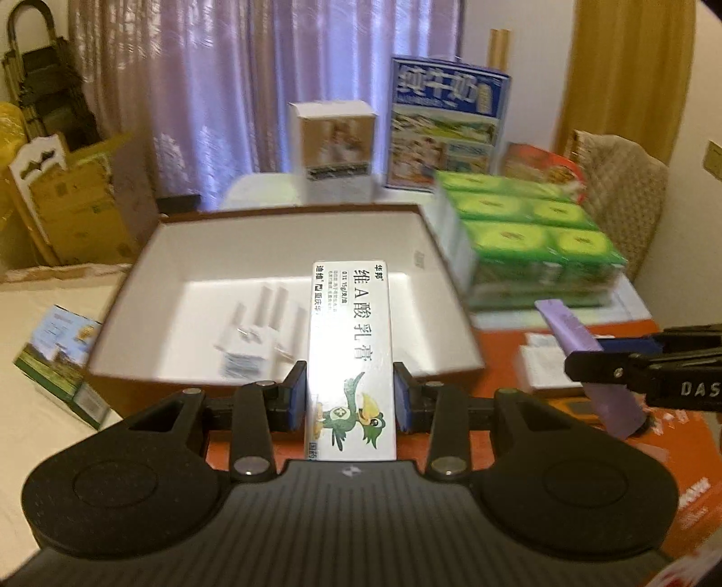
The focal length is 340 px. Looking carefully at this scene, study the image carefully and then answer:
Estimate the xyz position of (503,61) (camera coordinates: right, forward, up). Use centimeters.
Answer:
(48.1, 81.5, 71.6)

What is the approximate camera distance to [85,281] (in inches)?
33.90

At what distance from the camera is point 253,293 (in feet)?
1.477

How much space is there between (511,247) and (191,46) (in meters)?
1.543

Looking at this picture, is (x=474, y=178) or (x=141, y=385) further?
(x=474, y=178)

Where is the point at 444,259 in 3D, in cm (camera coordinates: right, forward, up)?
(9.4, 33.4, 2.7)

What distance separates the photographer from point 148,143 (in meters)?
1.385

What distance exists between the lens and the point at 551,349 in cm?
34.9

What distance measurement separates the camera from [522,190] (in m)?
0.513

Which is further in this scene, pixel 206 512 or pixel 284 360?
pixel 284 360

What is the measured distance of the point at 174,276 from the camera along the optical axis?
0.429 m

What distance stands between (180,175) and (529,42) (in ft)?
5.447

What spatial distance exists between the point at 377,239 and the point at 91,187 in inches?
38.11

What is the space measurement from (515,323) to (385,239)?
21.4 centimetres

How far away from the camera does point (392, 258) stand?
1.541ft

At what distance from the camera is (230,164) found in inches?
60.18

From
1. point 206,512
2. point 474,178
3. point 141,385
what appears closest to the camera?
point 206,512

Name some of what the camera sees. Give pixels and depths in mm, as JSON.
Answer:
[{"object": "white ointment carton", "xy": [349, 356], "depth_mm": 145}, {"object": "open shoebox", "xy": [289, 216], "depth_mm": 408}]
